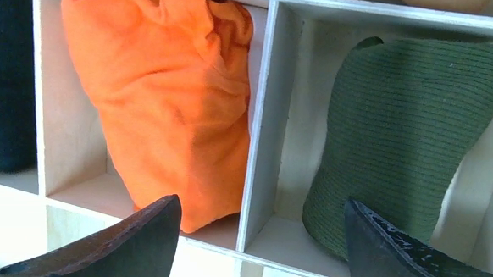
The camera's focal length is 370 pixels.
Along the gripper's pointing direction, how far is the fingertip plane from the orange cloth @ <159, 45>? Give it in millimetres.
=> Roughly 57 mm ahead of the tips.
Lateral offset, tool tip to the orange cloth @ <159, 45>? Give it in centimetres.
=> Just about 4.5 cm left.
